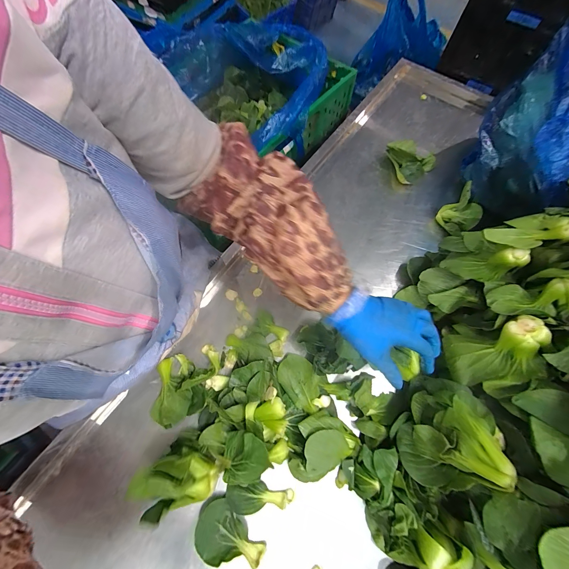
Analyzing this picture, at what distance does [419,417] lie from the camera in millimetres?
357

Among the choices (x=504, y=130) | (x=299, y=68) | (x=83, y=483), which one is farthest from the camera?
(x=299, y=68)

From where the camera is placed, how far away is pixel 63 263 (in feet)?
0.551

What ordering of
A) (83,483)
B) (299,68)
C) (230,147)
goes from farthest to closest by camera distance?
1. (299,68)
2. (83,483)
3. (230,147)

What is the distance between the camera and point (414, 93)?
690mm

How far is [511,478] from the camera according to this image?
26.5 centimetres

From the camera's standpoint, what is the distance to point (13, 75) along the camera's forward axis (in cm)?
13.2

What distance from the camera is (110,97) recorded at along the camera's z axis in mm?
191

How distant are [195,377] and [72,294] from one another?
244mm

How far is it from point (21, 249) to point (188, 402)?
0.302 meters

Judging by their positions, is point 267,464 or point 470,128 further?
point 470,128

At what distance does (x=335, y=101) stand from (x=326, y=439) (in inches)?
33.33

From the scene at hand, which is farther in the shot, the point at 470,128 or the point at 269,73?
the point at 269,73

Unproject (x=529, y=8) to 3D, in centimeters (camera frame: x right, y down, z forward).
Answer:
(77.7, -87.4, 86.0)

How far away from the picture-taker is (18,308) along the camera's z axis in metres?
0.152

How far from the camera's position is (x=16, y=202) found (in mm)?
141

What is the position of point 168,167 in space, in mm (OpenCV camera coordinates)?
(-111, -112, 260)

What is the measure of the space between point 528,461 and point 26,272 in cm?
48.2

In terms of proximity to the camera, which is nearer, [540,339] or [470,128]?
[540,339]

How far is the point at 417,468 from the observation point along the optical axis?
33.0cm

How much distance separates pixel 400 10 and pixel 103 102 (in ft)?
5.663

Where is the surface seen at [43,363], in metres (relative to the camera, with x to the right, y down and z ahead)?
(-0.162, 0.053, 0.182)

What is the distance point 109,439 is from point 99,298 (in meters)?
0.309
